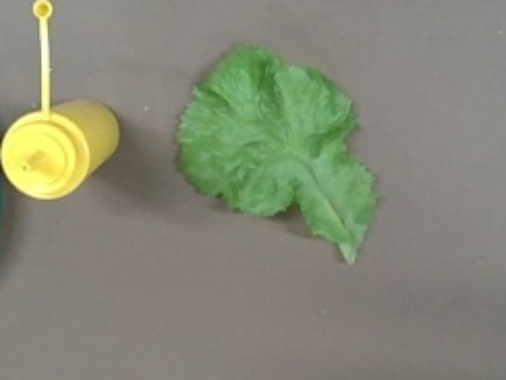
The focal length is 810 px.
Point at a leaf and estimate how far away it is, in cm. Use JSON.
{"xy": [264, 127], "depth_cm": 54.4}
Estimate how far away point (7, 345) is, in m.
0.589
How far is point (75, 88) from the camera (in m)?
0.563
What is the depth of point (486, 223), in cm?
58.1
